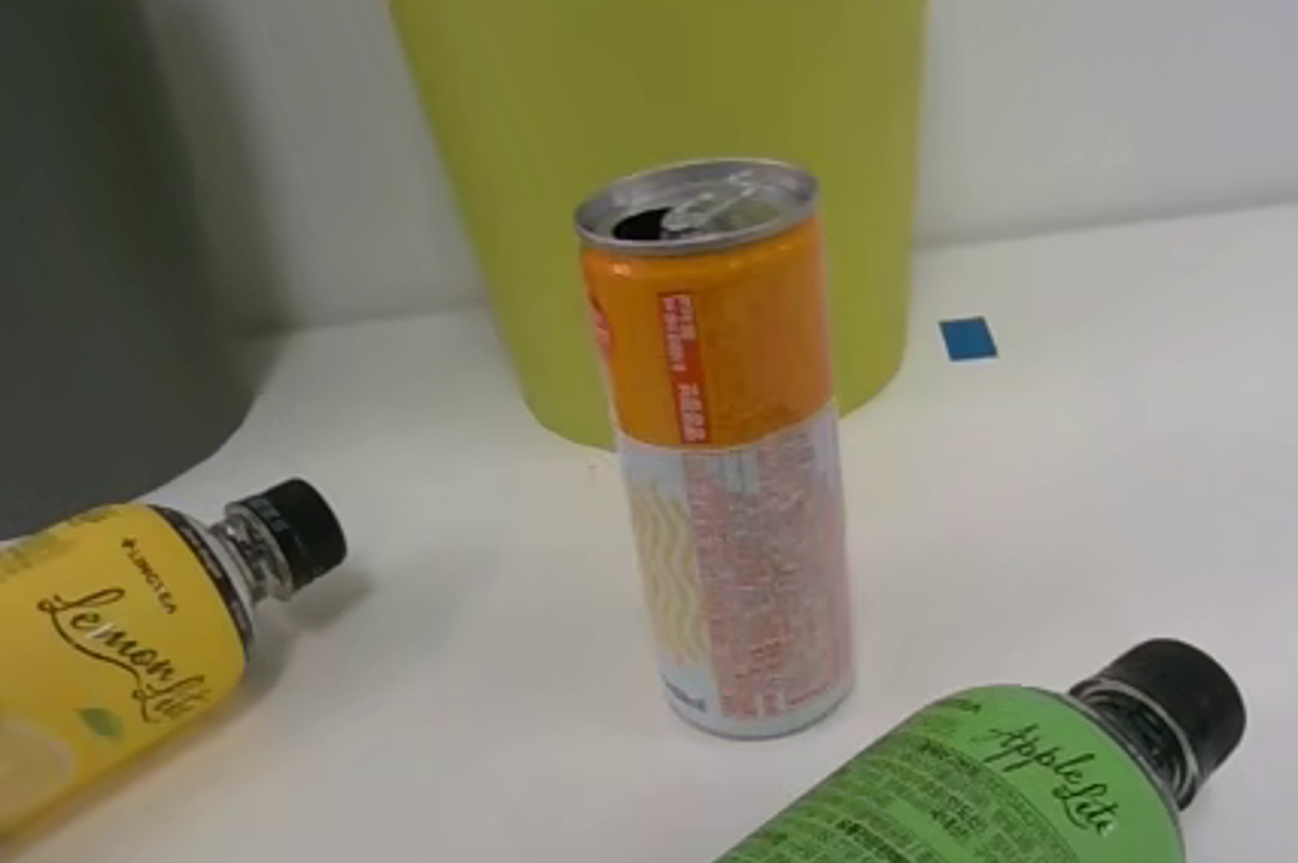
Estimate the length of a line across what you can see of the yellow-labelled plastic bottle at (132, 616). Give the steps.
True size ≈ 6.2 cm
Edges: (71, 519), (197, 720)
Apparent size = √((197 - 71)² + (720 - 519)²) = 237 px
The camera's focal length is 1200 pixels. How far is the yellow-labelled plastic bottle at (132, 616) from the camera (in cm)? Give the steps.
Distance = focal length · true size / apparent size = 1200 · 6.2 / 237 = 31.4 cm
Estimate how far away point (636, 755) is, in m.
0.31
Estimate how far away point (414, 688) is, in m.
0.34
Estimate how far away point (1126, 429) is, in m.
0.41
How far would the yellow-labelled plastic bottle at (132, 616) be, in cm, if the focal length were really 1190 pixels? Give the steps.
Distance = focal length · true size / apparent size = 1190 · 6.2 / 237 = 31.1 cm
